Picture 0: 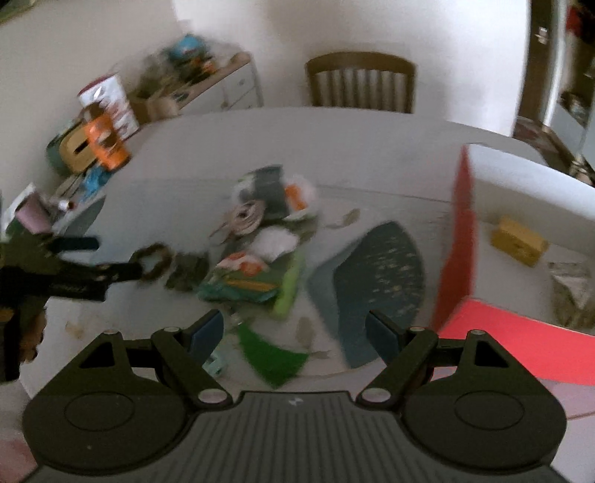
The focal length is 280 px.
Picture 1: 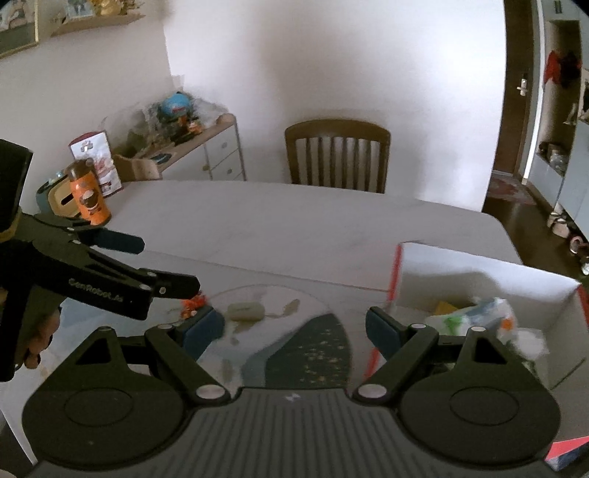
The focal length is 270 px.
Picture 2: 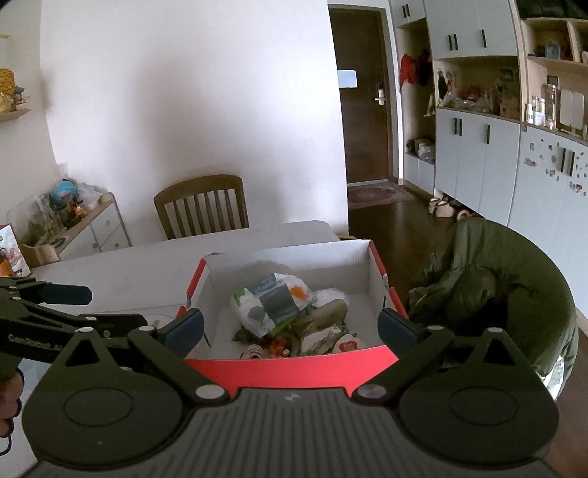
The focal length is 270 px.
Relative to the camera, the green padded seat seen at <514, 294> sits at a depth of 44.6 centimetres.
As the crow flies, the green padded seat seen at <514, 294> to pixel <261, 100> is 125.1 centimetres.
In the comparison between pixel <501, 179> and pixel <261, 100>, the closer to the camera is pixel <261, 100>.
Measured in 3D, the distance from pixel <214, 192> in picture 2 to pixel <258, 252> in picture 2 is 93.3 centimetres.
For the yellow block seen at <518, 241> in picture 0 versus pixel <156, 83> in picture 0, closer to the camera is the yellow block seen at <518, 241> in picture 0.
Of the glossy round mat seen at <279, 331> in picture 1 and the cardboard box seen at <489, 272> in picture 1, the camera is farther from the glossy round mat.
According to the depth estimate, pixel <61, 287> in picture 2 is 18.0 centimetres from the camera.
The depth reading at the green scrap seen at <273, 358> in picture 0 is 24.2 centimetres.
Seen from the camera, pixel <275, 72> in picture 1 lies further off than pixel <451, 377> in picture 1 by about 100.3 centimetres.
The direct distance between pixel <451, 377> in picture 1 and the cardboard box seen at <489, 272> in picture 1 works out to 28.7 centimetres.
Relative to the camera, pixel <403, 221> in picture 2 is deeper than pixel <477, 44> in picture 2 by 104.6 centimetres.
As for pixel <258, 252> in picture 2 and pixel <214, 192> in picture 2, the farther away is pixel <214, 192> in picture 2.
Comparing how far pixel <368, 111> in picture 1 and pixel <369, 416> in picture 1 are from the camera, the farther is pixel <368, 111> in picture 1.
